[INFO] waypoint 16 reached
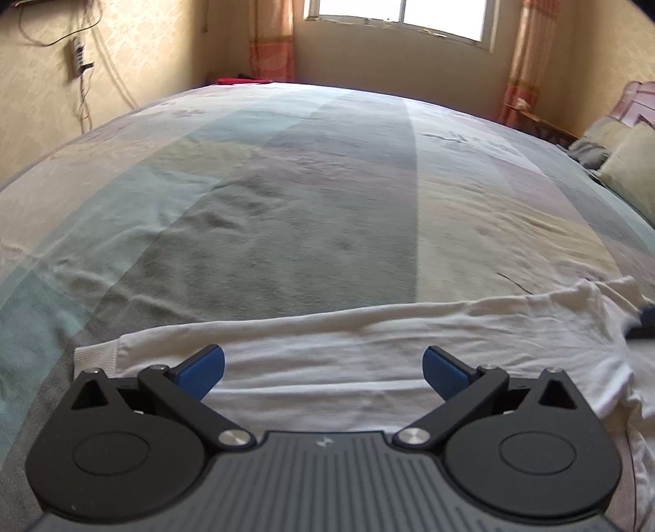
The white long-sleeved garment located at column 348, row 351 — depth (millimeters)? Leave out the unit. 184
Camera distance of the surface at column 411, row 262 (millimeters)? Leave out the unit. 258
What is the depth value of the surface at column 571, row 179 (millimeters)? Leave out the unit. 607
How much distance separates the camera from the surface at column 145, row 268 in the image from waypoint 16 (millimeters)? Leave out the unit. 227
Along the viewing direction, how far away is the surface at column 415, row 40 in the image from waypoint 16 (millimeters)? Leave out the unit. 1643
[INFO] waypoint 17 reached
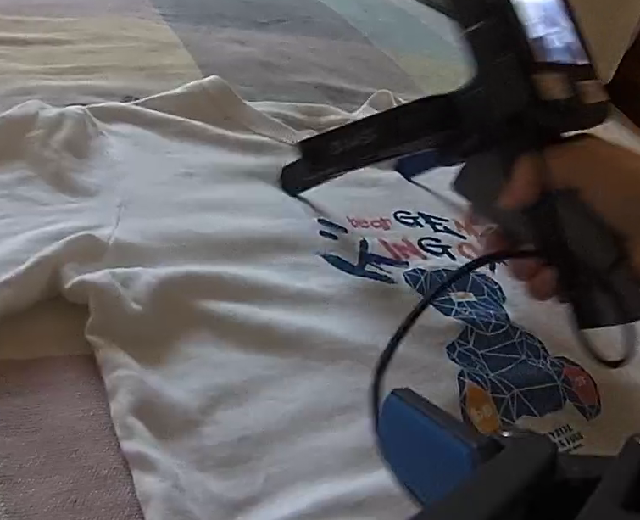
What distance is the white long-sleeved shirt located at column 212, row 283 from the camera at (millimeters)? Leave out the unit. 280
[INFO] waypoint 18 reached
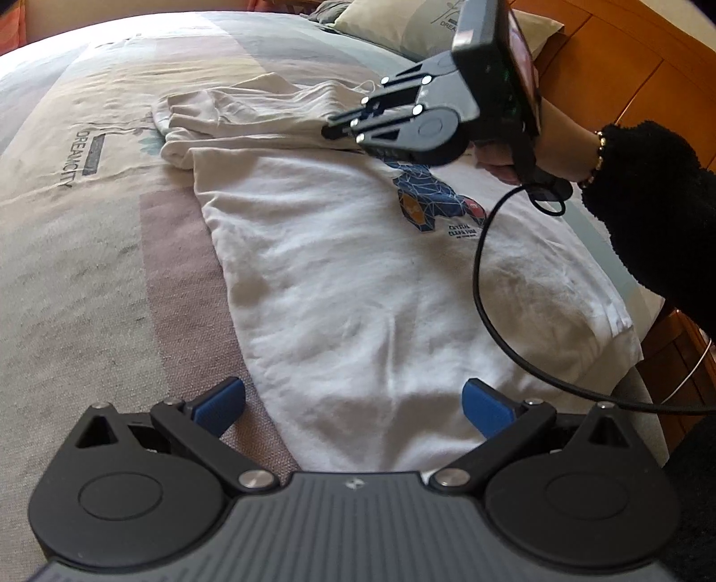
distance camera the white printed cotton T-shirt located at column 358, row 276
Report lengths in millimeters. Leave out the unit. 207
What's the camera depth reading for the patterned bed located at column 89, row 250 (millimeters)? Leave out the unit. 157
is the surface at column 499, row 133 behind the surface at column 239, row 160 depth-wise Nope.
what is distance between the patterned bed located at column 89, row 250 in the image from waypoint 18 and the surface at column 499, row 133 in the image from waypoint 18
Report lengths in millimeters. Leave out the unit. 272
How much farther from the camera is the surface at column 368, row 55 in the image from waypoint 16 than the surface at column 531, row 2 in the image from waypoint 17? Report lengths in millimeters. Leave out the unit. 1508
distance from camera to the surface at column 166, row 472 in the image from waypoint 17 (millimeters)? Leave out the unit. 200
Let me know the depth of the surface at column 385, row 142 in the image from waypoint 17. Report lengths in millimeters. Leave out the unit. 301
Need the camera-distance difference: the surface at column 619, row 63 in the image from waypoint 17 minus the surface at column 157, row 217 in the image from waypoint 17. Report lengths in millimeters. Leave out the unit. 507
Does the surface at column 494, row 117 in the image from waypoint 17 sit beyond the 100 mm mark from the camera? Yep.
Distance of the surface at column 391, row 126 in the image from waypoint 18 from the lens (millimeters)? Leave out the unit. 219
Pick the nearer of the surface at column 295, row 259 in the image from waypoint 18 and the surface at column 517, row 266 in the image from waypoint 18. surface at column 295, row 259 in the image from waypoint 18
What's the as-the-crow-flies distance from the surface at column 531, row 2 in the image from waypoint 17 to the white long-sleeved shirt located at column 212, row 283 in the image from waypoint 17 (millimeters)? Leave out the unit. 202
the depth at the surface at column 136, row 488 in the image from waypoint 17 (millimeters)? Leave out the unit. 196
